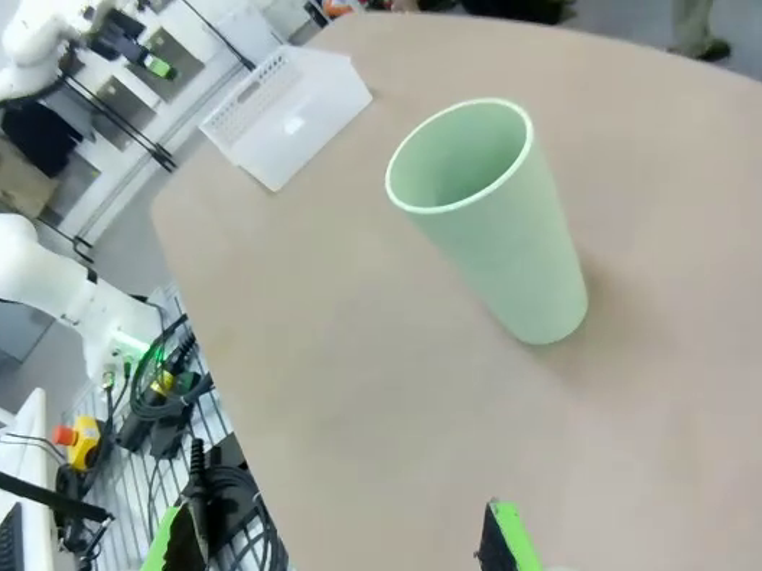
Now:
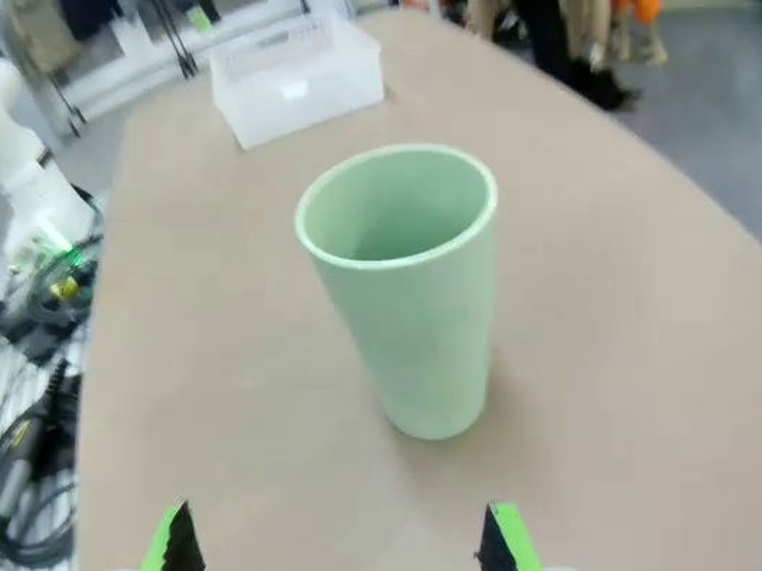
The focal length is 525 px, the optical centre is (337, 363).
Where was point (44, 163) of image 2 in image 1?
[95, 280]
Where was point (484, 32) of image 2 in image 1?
[410, 7]
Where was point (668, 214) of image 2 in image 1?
[653, 83]
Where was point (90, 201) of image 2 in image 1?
[148, 301]
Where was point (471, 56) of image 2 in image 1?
[424, 30]
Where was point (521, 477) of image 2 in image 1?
[644, 334]
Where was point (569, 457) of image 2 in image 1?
[672, 302]
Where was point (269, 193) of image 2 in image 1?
[320, 216]
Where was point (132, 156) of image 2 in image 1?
[174, 242]
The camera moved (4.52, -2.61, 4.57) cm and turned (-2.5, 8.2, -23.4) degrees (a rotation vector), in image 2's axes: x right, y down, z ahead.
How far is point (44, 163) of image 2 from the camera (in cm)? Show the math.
In image 1: (95, 280)
Lens distortion: too large to triangulate
Estimated depth ≈ 75.1 cm
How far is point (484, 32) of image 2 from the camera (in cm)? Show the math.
In image 1: (410, 7)
Lens distortion: too large to triangulate
Estimated depth ≈ 204.7 cm
